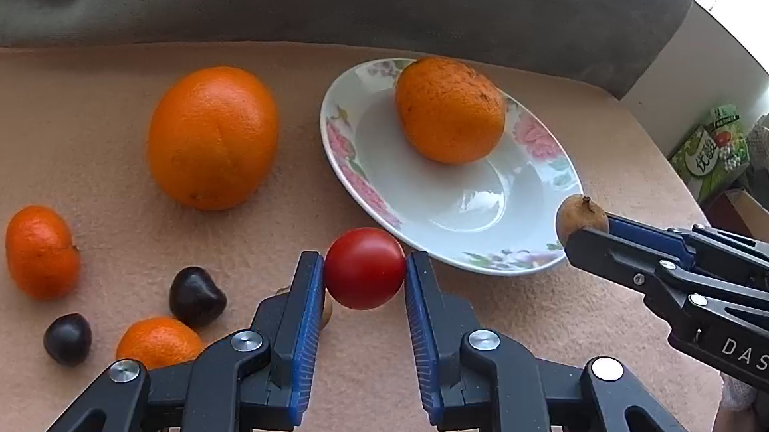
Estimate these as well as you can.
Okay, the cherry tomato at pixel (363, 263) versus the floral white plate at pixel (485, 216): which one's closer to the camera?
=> The cherry tomato is closer.
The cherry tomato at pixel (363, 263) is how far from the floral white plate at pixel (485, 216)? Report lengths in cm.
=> 15.1 centimeters
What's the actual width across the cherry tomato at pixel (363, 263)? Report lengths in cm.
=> Around 2.3 centimeters across.
